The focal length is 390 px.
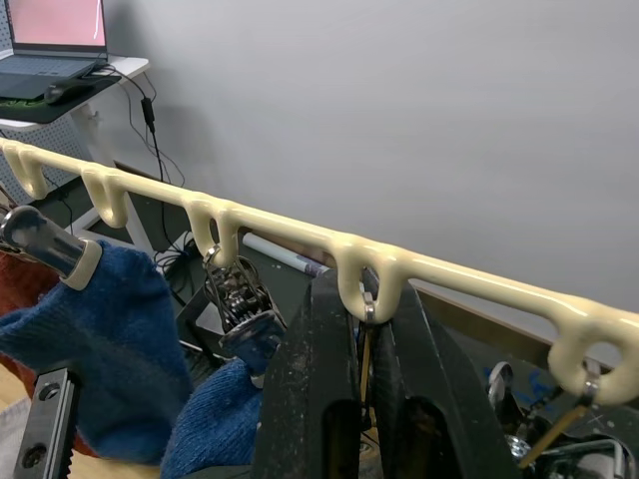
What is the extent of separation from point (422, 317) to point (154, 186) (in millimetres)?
75

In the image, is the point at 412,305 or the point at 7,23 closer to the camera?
the point at 412,305

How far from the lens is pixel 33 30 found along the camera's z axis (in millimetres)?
1008

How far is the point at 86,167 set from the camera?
0.339ft

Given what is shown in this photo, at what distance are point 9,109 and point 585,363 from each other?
113.3cm

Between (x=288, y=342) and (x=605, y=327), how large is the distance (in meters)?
0.055

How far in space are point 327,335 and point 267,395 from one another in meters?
0.015

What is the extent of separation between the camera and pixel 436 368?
0.065 metres

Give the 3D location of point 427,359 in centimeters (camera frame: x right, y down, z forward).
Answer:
(1.8, 2.1, 6.6)

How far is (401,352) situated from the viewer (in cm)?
6.7

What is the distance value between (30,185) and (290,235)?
0.113 metres

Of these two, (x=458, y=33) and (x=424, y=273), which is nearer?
(x=424, y=273)

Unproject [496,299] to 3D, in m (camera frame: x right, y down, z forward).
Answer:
(0.031, 0.011, 0.069)

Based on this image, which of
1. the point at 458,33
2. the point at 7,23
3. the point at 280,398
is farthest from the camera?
the point at 7,23

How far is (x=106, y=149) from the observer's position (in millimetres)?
1014

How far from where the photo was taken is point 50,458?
12.7 cm

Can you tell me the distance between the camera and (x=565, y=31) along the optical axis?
0.605m

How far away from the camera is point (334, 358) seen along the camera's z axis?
65 mm

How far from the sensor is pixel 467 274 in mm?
69

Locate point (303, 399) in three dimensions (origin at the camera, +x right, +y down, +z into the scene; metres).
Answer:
(-0.003, 0.025, 0.060)

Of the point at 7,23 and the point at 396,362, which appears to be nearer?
the point at 396,362

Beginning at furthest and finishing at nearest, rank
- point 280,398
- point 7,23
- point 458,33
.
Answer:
point 7,23 > point 458,33 > point 280,398
